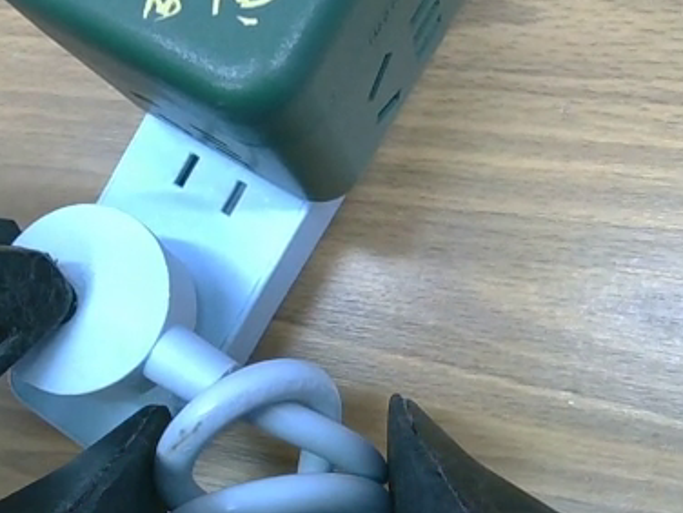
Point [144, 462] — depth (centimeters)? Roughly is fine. about 12cm
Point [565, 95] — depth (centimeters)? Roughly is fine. about 18cm
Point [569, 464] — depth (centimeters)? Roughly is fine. about 16cm
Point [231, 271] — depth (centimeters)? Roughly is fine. about 16cm
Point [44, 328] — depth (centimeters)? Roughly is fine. about 13cm
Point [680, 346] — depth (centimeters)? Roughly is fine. about 16cm
